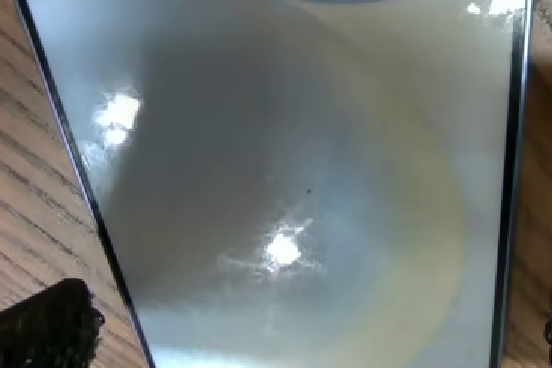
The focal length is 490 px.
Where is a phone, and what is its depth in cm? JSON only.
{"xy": [276, 8], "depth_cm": 7.1}
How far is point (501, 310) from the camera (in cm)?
9.4
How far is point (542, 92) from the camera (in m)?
0.08
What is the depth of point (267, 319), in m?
0.10
